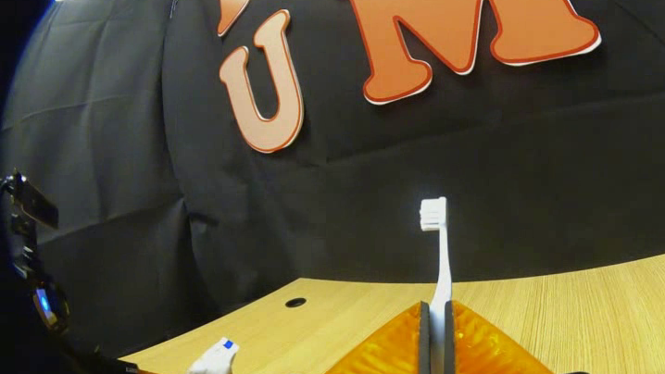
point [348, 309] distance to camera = 56 cm
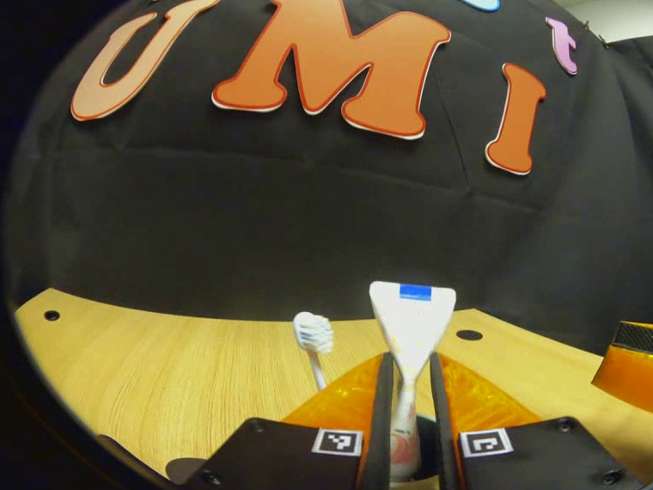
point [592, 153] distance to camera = 47 cm
